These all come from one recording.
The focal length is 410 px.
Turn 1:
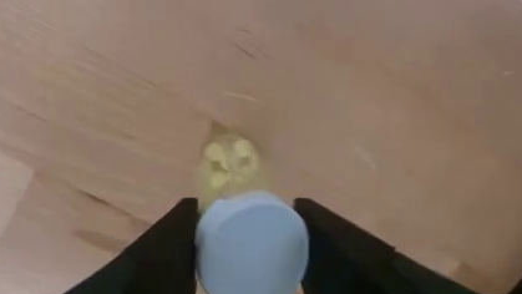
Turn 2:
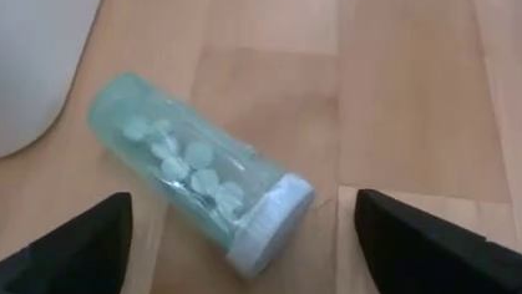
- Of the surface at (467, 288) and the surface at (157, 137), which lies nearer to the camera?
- The surface at (467, 288).
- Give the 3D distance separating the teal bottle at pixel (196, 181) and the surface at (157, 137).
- 1.8 cm.
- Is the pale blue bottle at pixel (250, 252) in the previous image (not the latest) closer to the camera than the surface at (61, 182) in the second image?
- Yep.
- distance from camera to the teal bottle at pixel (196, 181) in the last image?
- 10.2 cm.
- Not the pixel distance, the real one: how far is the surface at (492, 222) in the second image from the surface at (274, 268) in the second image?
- 6.1 cm.
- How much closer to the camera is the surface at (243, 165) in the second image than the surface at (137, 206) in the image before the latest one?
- 4.7 cm.
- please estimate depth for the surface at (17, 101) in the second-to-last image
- 12.7 cm.
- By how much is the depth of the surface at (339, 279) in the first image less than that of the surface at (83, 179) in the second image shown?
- 3.6 cm.
